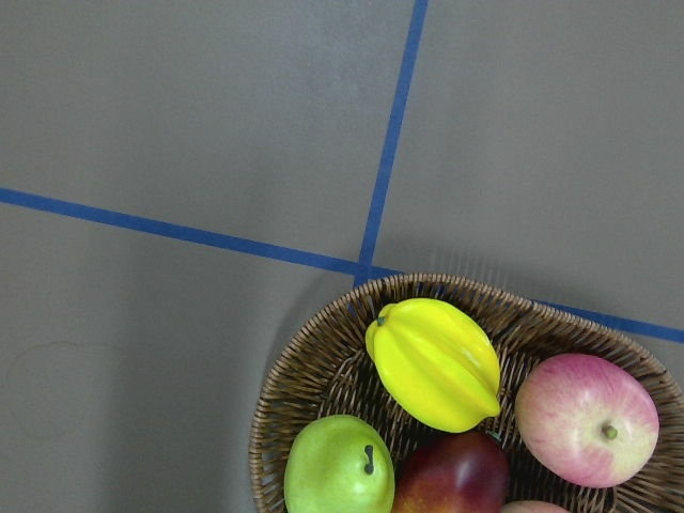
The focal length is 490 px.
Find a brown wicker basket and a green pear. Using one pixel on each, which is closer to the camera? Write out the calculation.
Brown wicker basket: pixel (322, 376), depth: about 35.0 cm
Green pear: pixel (340, 469), depth: about 27.7 cm
Depths: 27.7 < 35.0
Closer: green pear
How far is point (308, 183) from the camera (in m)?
0.367
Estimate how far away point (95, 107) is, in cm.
35.7
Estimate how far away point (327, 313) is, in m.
0.325
